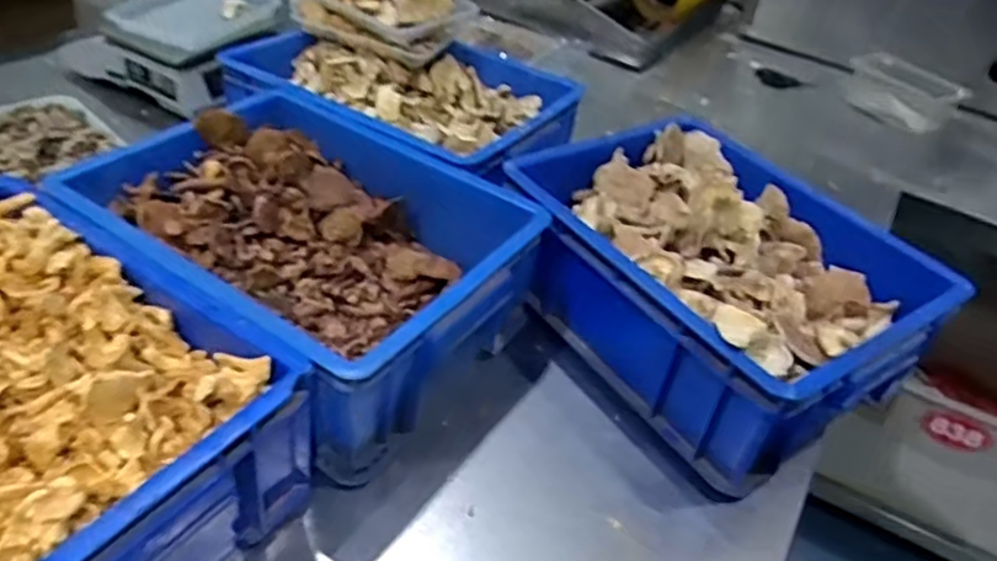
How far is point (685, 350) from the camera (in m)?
0.62
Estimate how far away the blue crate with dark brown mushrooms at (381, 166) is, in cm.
65.2
